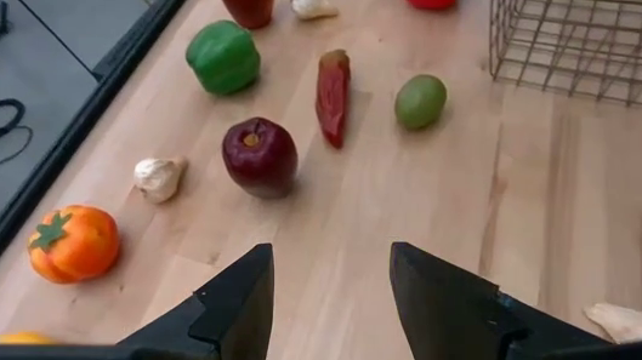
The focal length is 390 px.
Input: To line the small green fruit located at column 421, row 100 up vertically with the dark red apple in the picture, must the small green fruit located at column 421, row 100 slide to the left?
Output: Yes
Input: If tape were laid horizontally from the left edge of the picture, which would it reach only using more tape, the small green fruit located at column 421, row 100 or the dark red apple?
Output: The small green fruit
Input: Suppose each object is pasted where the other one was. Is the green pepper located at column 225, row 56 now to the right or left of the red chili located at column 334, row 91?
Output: Right
